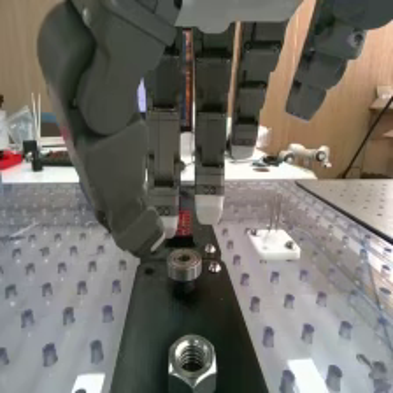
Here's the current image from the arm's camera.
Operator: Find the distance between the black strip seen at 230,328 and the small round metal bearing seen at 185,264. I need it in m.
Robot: 0.041 m
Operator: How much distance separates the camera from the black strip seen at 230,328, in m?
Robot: 0.129 m
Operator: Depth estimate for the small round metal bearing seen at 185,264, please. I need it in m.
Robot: 0.152 m
